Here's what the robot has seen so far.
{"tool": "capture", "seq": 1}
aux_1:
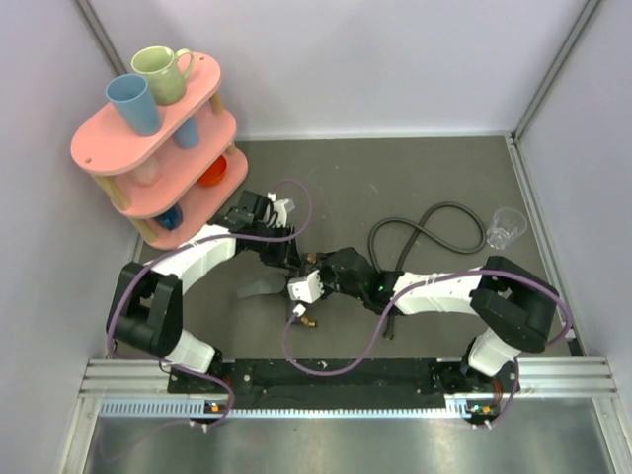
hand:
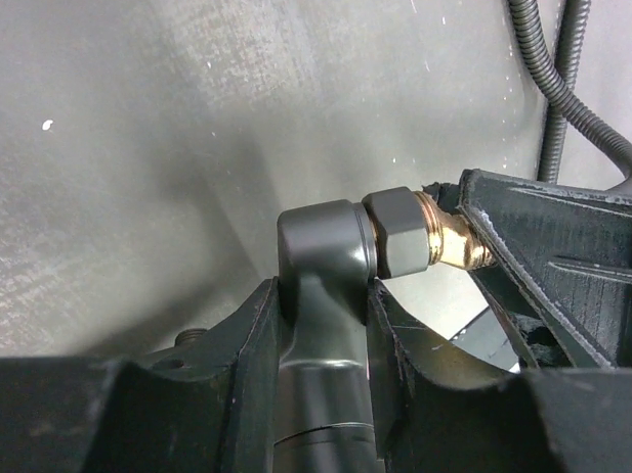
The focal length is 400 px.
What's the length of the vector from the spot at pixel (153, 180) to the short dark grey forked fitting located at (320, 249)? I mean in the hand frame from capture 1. 89 mm.
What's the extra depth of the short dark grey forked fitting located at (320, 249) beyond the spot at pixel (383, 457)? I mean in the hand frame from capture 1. 22 mm.
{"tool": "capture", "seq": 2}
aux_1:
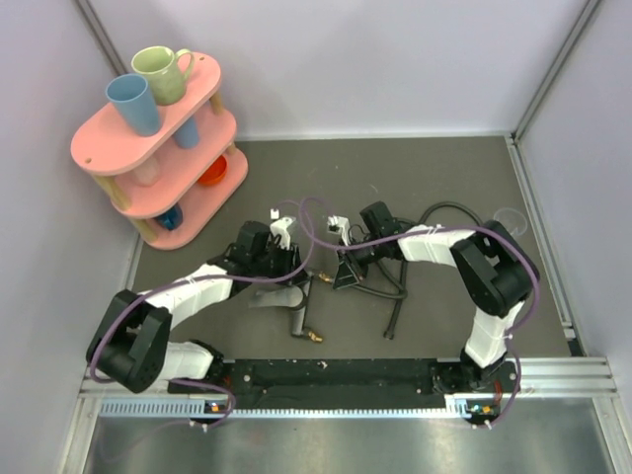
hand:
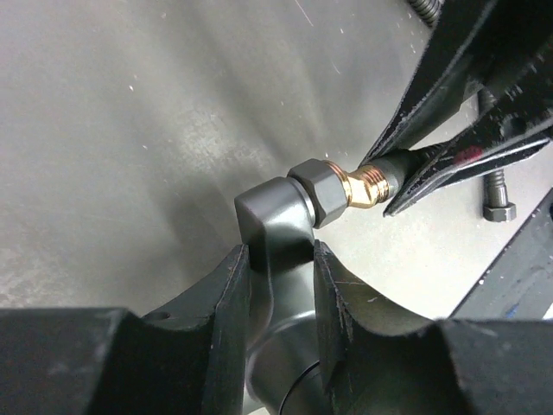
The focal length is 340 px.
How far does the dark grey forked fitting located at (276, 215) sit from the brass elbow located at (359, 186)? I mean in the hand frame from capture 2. 45 mm.
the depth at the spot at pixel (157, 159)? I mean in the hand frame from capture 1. 166 mm.
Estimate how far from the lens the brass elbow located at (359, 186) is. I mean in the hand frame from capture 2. 157 mm.
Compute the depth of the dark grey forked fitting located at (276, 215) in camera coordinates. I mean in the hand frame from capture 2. 136 mm.
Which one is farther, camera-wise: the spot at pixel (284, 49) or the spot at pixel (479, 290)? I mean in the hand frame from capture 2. The spot at pixel (479, 290).
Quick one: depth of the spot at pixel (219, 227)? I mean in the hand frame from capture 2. 186 mm.
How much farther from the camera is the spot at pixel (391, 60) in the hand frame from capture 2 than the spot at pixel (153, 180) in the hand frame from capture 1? 66 mm.
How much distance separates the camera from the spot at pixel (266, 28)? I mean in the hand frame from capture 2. 188 mm.
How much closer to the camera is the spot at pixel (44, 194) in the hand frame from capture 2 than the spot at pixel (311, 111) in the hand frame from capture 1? 49 mm.
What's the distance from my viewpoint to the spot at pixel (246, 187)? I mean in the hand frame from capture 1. 192 mm.
